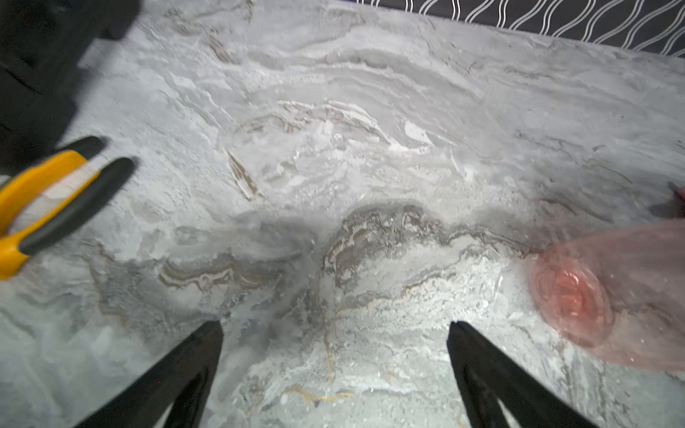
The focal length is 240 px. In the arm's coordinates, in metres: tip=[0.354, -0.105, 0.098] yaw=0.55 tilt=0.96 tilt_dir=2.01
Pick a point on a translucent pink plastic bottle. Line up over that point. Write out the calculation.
Translucent pink plastic bottle: pixel (607, 280)
Going straight down, the gripper lands at: (318, 337)
Offset right in the image: about 0.265 m
Offset up in the image: about 0.043 m
Image right, in the arm's axes = (cos(yaw), sin(yaw)) = (cos(0.55), sin(0.55)) = (0.853, 0.523)
Image up, in the arm's axes = (-sin(yaw), cos(yaw)) = (-0.523, 0.853)
Move = offset right * image right + offset up * image up = 0.265 * (0.853, 0.523) + 0.043 * (-0.523, 0.853) = (0.204, 0.175) m
New position = tip + move = (0.354, -0.105) + (0.204, 0.175) = (0.558, 0.070) m
Distance to move = sqrt(0.204^2 + 0.175^2) = 0.269 m
Lined up before moving (within 0.02 m)? 0.269 >= 0.02, so no
